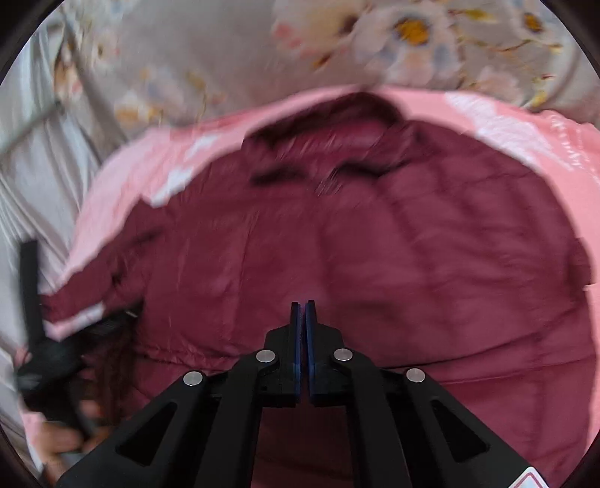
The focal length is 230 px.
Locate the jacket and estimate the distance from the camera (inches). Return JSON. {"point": [413, 255], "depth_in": 5.9}
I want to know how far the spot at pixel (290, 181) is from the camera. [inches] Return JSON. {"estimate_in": 10.1}
